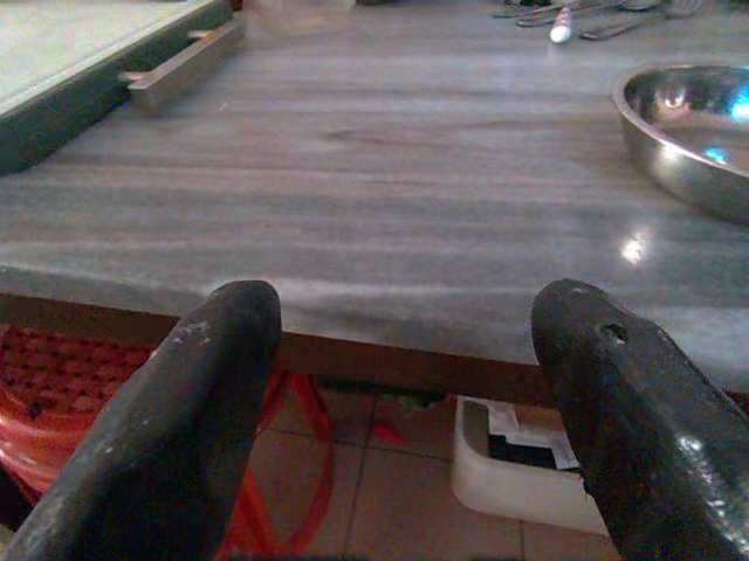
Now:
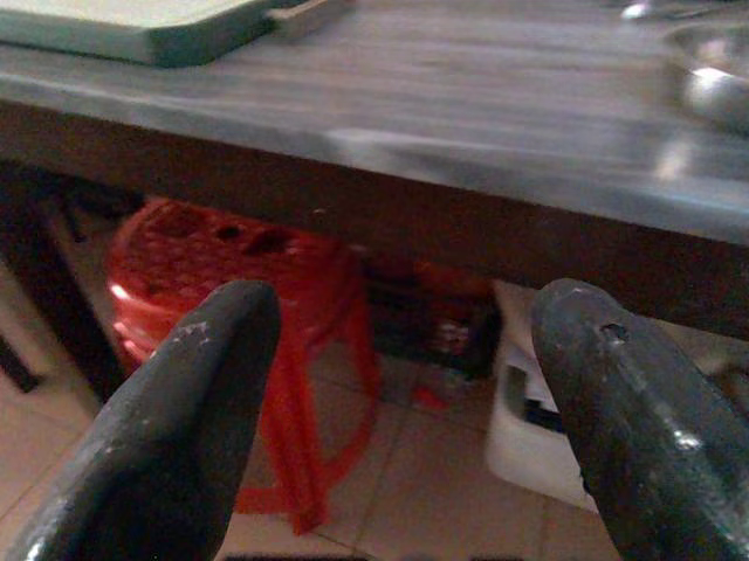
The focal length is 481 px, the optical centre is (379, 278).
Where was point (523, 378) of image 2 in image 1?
[484, 412]
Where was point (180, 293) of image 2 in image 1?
[75, 407]
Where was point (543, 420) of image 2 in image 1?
[509, 454]
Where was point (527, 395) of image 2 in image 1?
[490, 430]
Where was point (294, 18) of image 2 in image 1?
[156, 85]
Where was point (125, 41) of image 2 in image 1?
out of view
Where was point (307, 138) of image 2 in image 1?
[176, 294]
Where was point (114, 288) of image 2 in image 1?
out of view
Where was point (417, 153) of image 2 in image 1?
[335, 310]
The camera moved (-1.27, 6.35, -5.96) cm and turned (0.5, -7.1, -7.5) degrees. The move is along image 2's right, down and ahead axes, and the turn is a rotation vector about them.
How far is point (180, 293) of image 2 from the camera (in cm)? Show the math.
In image 1: (75, 407)
Lens distortion: small
With the camera's turn undone = (75, 407) rotated by (-0.5, 7.1, 7.5) degrees = (139, 368)
Parallax in y = 368 - 293 = 75 px
Pixels from centre = 368 - 278 = 90 px
Depth = (focal length * move down - pixels from centre * move ahead) / parallax = (481 * 6.35 - 90 * (-5.96)) / 75 = (3054.35 - (-536.4)) / 75 = 3590.75 / 75 = 47.9 cm
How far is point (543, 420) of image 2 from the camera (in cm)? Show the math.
In image 1: (509, 454)
Lens distortion: small
With the camera's turn undone = (509, 454) rotated by (-0.5, 7.1, 7.5) degrees = (550, 486)
Parallax in y = 486 - 420 = 66 px
Pixels from centre = 486 - 278 = 208 px
Depth = (focal length * move down - pixels from centre * move ahead) / parallax = (481 * 6.35 - 208 * (-5.96)) / 66 = (3054.35 - (-1239.68)) / 66 = 4294.03 / 66 = 65.1 cm
